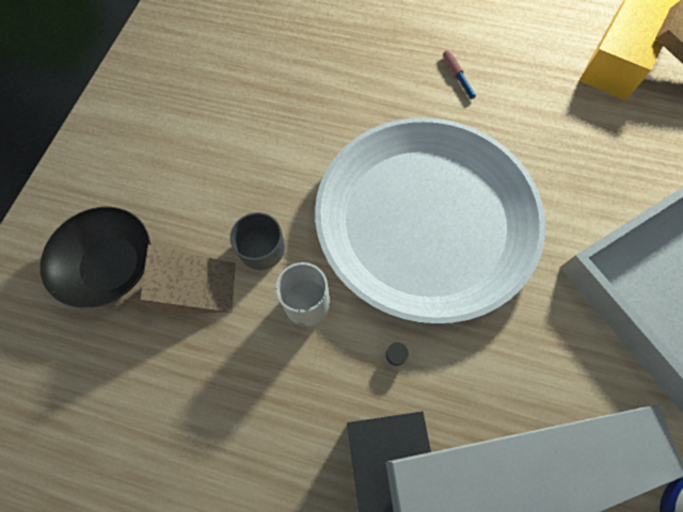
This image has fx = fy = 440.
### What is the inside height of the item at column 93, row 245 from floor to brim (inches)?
0.8 inches

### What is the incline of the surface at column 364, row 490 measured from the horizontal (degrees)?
0°

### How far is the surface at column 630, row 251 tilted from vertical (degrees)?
90°

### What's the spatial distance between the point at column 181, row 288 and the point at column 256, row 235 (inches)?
2.9 inches

